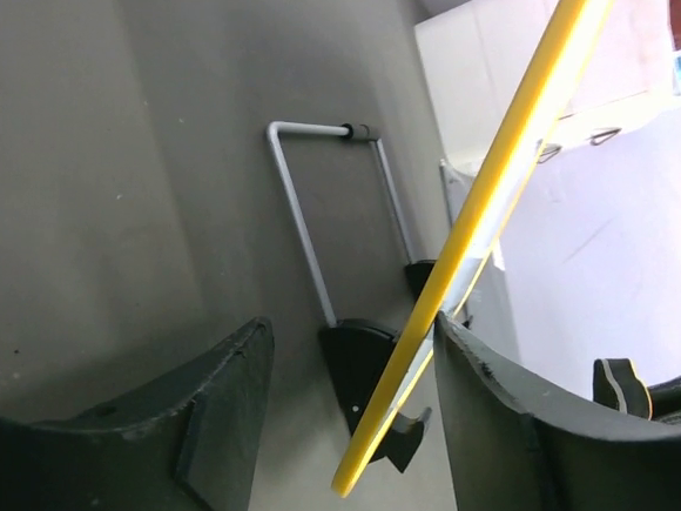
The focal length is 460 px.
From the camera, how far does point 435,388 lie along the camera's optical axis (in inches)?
13.43

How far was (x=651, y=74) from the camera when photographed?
502 mm

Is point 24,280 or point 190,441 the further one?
point 24,280

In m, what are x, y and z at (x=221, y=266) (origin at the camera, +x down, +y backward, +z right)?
(0.004, -0.161, -0.042)

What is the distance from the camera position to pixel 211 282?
0.509 ft

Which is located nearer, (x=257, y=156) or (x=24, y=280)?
(x=24, y=280)

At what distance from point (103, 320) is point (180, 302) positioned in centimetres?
2.6

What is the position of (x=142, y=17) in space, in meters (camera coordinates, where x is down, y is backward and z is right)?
(-0.079, -0.153, -0.066)

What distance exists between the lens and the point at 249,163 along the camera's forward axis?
0.190 metres

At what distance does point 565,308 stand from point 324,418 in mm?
737

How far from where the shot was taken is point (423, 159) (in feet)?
1.542

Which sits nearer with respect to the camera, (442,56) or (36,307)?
(36,307)

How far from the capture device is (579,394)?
0.822 m

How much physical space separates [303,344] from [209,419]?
11.3cm

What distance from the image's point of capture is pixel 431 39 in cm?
59.6

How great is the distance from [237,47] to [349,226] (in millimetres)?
111

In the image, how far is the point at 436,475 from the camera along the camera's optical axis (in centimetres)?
30.7

